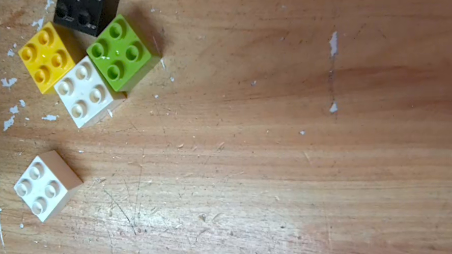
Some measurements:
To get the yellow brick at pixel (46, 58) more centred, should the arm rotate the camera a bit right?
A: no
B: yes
A

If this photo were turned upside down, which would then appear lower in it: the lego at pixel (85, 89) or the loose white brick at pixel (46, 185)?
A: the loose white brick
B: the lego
B

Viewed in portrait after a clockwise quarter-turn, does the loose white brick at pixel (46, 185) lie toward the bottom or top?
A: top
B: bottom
A

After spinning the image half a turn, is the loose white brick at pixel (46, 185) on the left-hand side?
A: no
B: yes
A

